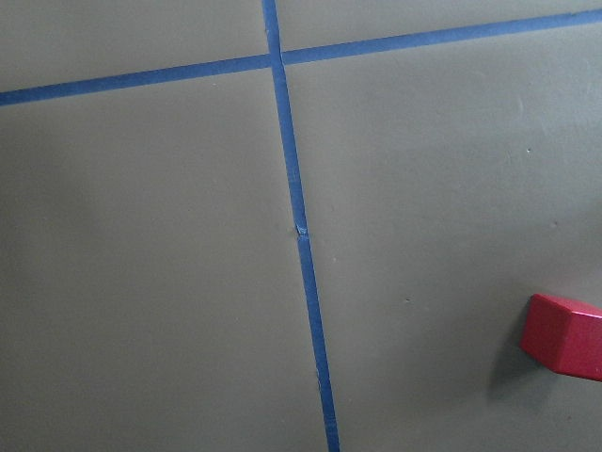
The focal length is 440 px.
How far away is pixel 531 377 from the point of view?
0.37 meters

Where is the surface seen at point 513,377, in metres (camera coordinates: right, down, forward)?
(0.180, 0.126, 0.371)

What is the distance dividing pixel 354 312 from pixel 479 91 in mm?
201

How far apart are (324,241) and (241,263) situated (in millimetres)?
69

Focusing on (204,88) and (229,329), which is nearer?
(204,88)

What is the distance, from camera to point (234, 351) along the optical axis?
358 mm

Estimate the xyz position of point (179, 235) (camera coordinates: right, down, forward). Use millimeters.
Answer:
(-97, 6, 346)

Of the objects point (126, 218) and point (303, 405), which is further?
point (303, 405)

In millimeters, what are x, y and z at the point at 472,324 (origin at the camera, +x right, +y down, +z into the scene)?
(143, 80, 364)

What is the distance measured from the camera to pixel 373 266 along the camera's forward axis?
35.5 centimetres

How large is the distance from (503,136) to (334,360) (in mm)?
227

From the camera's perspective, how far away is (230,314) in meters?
0.35

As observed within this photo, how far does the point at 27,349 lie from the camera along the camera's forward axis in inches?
13.82

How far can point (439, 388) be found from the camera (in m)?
0.37

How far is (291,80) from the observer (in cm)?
33.7

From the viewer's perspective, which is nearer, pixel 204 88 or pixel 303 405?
pixel 204 88

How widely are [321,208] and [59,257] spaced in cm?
21.0

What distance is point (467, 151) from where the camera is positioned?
1.142 feet

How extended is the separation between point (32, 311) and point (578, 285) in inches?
17.56

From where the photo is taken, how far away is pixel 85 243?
1.127 feet

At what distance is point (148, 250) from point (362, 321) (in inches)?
7.16
